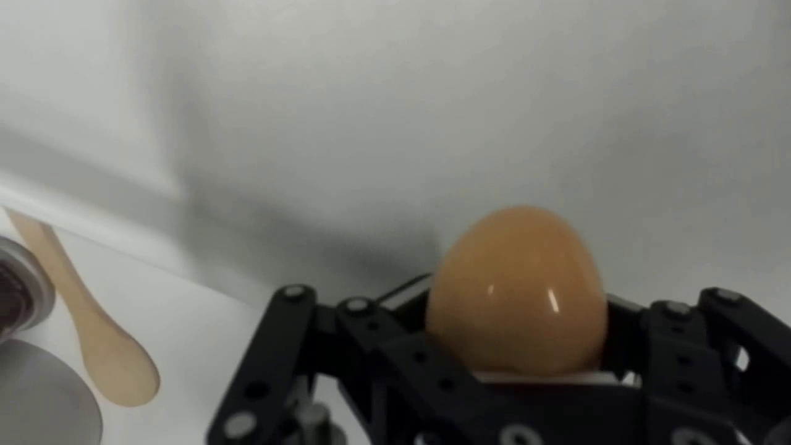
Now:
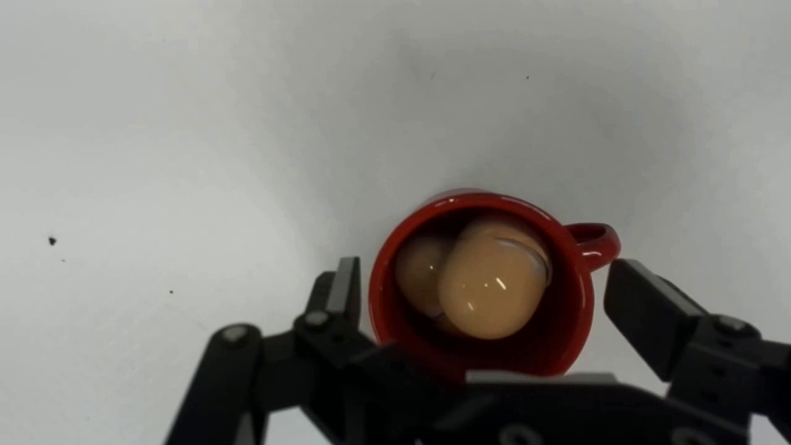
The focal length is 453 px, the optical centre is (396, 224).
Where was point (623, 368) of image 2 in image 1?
out of view
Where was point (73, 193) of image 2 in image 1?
out of view
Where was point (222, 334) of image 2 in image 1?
on the gripper
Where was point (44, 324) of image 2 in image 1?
out of view
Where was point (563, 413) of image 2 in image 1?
on the gripper
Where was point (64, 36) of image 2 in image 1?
out of view
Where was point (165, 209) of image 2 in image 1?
out of view
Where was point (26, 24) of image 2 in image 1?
out of view
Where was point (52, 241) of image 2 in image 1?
out of view
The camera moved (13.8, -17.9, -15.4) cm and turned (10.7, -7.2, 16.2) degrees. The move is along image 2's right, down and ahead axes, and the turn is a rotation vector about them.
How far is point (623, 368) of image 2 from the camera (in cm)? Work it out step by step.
In image 1: out of view, so can't triangulate
Estimated depth ≈ 26.4 cm
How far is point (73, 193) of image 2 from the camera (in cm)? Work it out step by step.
In image 1: out of view, so can't triangulate
Estimated depth ≈ 28.8 cm
